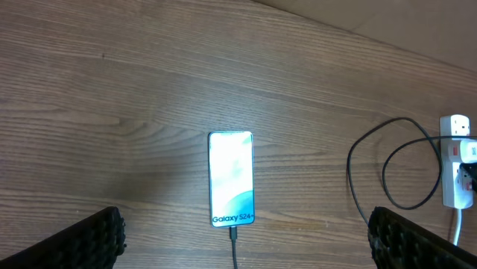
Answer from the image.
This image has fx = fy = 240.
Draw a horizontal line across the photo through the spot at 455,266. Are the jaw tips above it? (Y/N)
Y
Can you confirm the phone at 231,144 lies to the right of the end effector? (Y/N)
N
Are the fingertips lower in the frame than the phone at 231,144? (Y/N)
Y
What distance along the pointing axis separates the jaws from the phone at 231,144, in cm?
29.1 centimetres
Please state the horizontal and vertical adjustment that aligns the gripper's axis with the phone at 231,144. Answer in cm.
1.3 centimetres left, 12.3 centimetres down
